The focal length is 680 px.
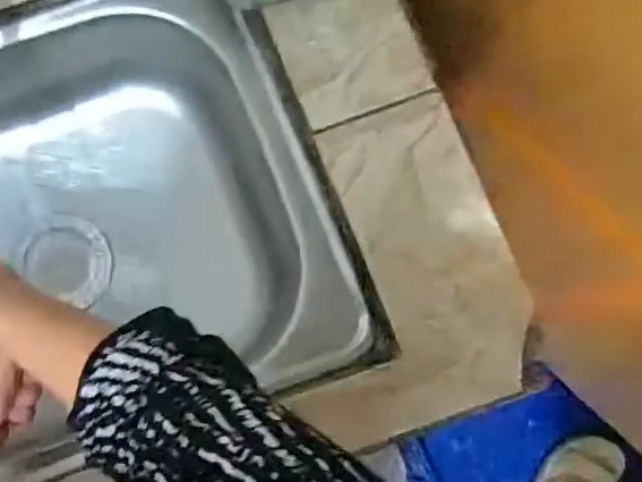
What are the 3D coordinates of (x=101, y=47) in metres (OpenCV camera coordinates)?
(-0.226, -0.196, 0.680)

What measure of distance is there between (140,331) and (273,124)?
0.286 meters

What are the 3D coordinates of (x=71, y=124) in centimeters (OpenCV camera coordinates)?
(-26.6, -12.4, 69.7)

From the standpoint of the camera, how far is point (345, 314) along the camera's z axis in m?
0.579

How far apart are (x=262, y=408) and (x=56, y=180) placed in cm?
47.8

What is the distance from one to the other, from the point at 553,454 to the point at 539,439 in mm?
31

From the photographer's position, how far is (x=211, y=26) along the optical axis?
0.614 meters

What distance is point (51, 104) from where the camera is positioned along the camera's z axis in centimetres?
68.4

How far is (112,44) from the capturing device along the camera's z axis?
0.682 m

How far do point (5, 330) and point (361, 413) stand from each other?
0.288 m

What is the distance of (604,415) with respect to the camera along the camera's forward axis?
1.209 m

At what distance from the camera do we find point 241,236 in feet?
2.253

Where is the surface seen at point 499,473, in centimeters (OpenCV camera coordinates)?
(29.2, 40.7, 125.5)

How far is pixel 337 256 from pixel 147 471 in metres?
0.290

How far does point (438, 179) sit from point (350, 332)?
146 millimetres

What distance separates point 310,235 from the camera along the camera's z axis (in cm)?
59.2

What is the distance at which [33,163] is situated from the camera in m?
0.690

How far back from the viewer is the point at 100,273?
2.225 feet
